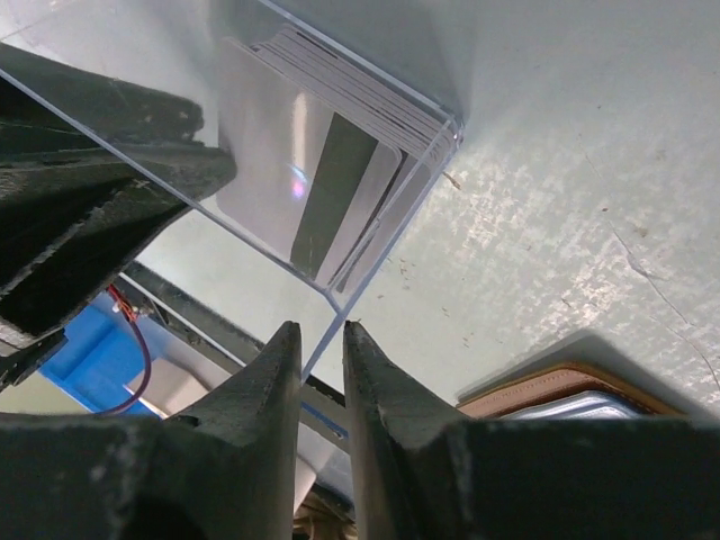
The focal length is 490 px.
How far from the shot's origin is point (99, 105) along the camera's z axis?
13.5 cm

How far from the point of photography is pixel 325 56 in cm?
13.0

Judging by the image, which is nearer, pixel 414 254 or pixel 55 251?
pixel 55 251

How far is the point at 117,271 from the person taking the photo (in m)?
0.146

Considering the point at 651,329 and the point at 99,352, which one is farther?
the point at 99,352

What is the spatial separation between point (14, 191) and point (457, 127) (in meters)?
0.112

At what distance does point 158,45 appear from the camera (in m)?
0.166

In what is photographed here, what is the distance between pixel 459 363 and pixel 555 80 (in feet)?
0.467

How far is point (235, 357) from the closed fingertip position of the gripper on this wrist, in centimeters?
30.0

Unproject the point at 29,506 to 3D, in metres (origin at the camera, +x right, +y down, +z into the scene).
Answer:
(-0.021, 0.015, 0.029)

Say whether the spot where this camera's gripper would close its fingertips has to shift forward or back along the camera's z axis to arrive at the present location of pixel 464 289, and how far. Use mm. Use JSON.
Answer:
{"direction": "forward", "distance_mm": 31}

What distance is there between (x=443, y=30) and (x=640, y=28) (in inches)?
1.52

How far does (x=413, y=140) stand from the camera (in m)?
0.126

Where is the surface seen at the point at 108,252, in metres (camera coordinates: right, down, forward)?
(-0.078, -0.005, 0.145)

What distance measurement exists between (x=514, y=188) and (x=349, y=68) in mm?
55

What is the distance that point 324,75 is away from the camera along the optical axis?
4.98 inches

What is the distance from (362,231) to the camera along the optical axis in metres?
0.151

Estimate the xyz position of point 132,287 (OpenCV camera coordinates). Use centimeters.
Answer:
(-21.3, 1.6, 43.6)

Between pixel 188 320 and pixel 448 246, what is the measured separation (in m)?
0.319

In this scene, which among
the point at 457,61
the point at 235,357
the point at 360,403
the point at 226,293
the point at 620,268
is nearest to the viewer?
the point at 360,403

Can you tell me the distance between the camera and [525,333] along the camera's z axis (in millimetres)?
179

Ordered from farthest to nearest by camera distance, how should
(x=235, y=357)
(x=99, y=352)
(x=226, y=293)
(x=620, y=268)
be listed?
(x=99, y=352) → (x=235, y=357) → (x=226, y=293) → (x=620, y=268)

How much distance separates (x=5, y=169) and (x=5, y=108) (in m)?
0.035

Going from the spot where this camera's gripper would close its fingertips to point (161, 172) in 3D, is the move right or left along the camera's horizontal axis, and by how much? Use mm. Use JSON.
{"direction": "left", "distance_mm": 47}

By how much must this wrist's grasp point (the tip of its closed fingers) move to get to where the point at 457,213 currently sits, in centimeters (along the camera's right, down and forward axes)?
(4.1, -3.5, 0.2)

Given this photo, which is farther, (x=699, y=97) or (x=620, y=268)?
(x=620, y=268)

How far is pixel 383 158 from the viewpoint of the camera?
126 mm
